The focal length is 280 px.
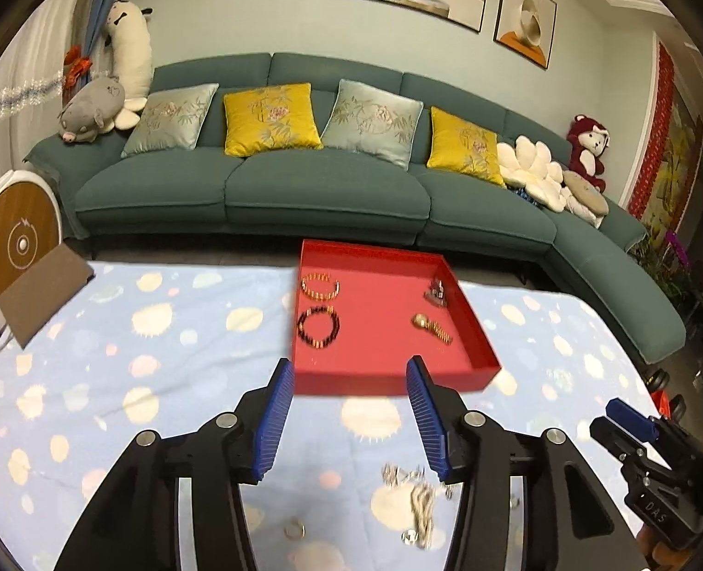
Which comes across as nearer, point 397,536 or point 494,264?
point 397,536

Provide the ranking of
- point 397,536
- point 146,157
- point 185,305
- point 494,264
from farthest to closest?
point 494,264 > point 146,157 > point 185,305 > point 397,536

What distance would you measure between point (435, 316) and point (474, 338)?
0.261 feet

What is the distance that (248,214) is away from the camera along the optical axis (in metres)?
0.872

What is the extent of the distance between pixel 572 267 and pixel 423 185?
0.740 meters

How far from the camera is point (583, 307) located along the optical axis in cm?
54.0

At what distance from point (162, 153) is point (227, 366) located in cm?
112.8

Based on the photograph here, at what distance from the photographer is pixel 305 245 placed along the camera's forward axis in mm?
436

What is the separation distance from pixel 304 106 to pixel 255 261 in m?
0.747

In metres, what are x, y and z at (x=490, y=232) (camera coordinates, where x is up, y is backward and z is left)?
(0.211, -1.009, -0.542)

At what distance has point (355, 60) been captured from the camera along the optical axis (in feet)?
3.998

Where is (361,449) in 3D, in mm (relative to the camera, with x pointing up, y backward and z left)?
(-160, -247, -10)

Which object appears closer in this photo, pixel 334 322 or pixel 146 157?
pixel 334 322

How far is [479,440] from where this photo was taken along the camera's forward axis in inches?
2.52

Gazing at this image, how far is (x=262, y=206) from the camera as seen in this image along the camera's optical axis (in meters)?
0.858

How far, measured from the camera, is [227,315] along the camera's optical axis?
357 mm

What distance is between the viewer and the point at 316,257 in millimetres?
453

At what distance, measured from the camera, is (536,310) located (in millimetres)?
484

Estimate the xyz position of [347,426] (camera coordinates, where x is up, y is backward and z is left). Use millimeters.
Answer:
(-143, -266, 4)

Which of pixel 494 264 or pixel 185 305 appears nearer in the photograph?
pixel 185 305

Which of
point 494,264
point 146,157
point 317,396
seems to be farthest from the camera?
point 494,264

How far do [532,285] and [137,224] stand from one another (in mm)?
1846

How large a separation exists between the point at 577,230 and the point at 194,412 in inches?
61.86
